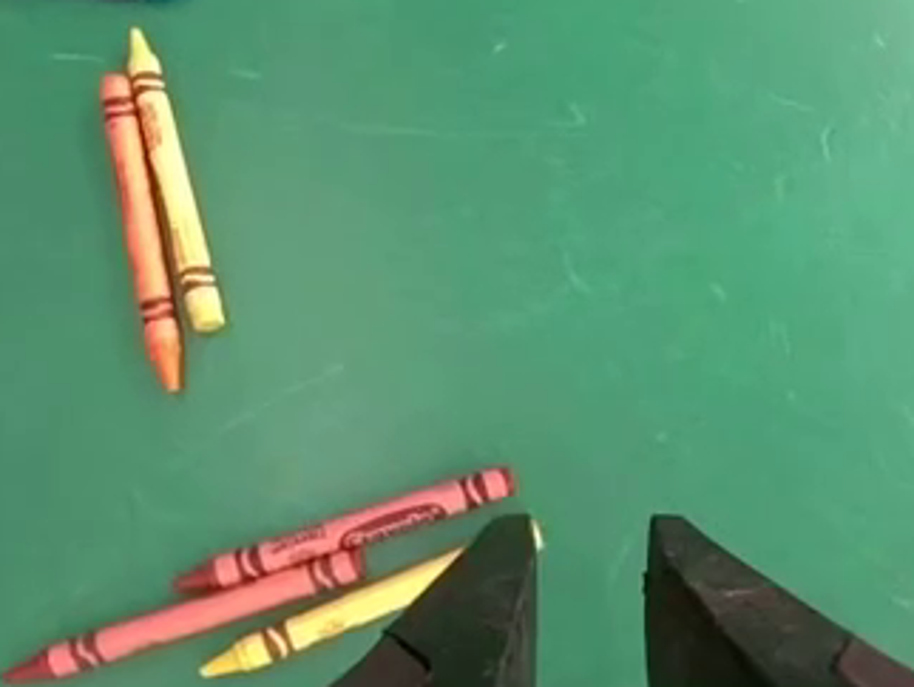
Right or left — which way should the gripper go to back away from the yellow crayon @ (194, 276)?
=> Right.
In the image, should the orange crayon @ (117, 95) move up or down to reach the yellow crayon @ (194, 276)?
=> Down.
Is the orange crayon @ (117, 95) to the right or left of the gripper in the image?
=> Left.
